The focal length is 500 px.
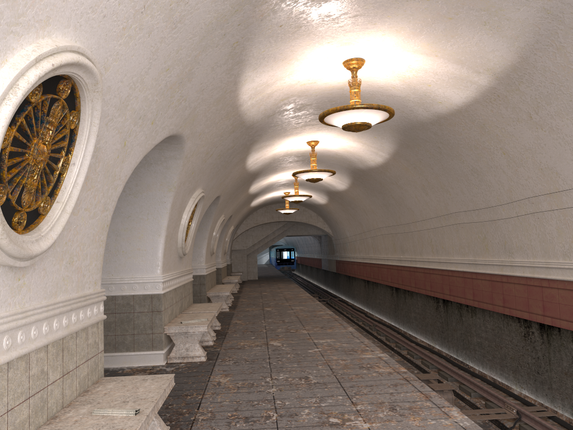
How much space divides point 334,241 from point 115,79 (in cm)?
2322

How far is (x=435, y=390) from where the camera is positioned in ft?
26.8

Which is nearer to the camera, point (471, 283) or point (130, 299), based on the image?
point (130, 299)

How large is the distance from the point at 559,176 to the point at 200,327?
5253 millimetres

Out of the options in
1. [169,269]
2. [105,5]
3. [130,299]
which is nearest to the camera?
[105,5]

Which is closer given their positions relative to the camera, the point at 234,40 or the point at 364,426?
the point at 364,426

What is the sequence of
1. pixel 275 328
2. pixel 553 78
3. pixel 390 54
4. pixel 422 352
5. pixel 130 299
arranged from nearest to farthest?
pixel 553 78 < pixel 390 54 < pixel 130 299 < pixel 275 328 < pixel 422 352

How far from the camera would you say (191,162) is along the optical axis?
688cm

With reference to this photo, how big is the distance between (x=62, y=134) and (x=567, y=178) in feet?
19.8

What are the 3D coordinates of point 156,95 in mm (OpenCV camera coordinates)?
(-1097, -1007, 4184)

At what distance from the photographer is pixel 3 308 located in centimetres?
260

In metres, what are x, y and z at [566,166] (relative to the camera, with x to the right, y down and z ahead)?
(3.55, -0.62, 6.29)

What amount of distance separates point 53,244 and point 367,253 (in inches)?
648

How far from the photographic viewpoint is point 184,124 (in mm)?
5445

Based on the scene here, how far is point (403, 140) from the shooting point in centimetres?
973

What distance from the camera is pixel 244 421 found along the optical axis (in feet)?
14.5

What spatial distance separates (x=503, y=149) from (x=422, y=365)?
5.33 meters

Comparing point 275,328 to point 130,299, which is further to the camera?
point 275,328

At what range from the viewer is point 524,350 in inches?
322

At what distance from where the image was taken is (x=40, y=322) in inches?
119

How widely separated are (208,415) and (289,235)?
80.1ft

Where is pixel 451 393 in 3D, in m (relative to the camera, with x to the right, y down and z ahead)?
(2.69, 2.92, 8.11)

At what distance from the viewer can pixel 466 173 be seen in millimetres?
8831
